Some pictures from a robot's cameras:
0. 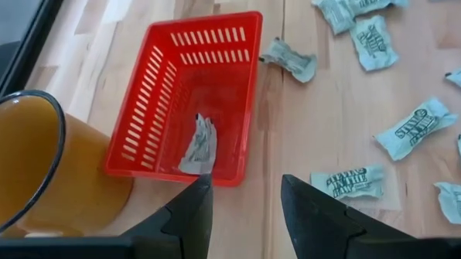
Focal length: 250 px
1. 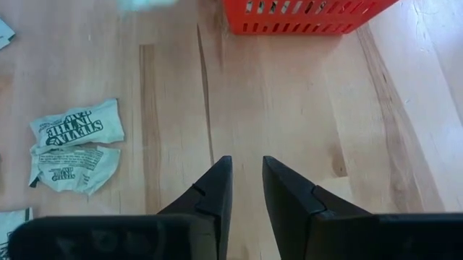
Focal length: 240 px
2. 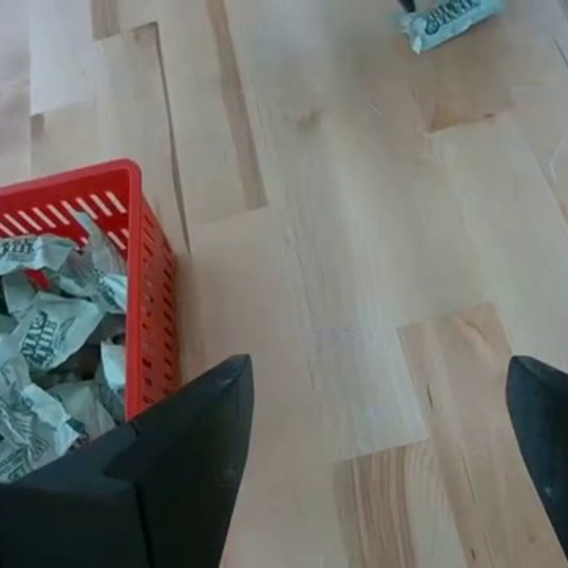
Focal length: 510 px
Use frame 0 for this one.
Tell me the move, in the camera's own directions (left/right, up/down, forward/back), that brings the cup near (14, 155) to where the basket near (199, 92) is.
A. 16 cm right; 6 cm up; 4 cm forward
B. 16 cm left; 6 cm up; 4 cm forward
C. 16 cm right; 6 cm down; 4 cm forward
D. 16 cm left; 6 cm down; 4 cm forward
A. 16 cm right; 6 cm up; 4 cm forward
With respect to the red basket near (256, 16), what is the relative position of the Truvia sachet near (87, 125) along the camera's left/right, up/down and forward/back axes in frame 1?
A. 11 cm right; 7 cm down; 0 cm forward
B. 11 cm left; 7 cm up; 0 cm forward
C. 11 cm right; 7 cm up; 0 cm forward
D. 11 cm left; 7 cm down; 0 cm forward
D. 11 cm left; 7 cm down; 0 cm forward
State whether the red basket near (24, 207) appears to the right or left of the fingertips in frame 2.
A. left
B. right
A. left
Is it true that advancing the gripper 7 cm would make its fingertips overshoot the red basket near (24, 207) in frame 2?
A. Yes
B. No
B. No
